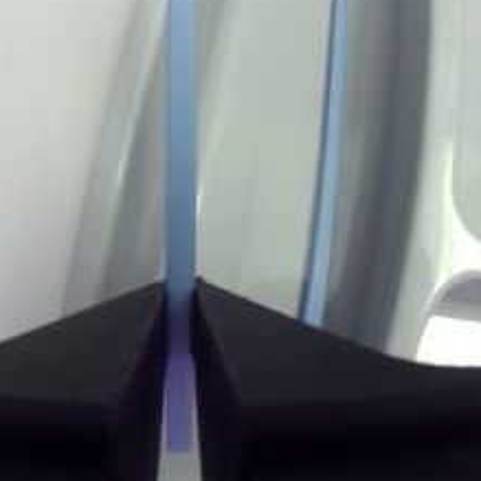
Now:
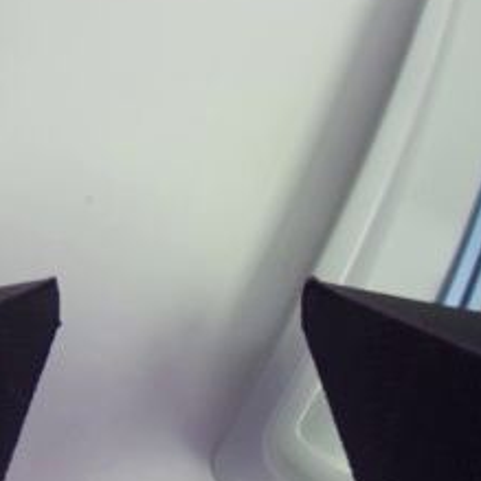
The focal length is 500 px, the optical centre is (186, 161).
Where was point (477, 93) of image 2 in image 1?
[273, 72]
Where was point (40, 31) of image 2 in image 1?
out of view
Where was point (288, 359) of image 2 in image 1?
hidden
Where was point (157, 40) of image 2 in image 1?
out of view
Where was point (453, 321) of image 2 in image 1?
on the gripper
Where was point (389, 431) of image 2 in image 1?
on the gripper
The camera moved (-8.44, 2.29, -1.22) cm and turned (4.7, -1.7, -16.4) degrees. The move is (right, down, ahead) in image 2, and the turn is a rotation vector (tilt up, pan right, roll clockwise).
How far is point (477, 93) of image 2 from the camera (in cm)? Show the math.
Same point in image 1: (273, 72)
Lens distortion: too large to triangulate
Depth: about 19.0 cm
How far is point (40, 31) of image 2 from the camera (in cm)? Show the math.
Same point in image 1: out of view, so can't triangulate
Depth: about 23.4 cm
